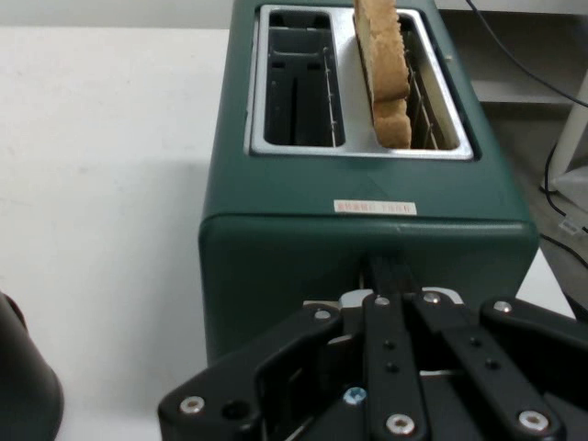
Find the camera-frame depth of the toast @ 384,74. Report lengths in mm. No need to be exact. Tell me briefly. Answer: About 227 millimeters.
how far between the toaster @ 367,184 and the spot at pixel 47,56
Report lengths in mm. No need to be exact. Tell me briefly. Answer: roughly 513 millimeters
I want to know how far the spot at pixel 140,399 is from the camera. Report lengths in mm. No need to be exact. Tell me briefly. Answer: I'd say 324 millimeters.
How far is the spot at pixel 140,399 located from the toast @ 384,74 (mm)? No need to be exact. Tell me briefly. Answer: Around 228 millimeters, point to point.
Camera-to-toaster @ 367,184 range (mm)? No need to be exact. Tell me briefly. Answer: Maybe 219 millimeters.
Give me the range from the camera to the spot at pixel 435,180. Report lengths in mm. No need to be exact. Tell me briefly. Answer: Around 222 millimeters.
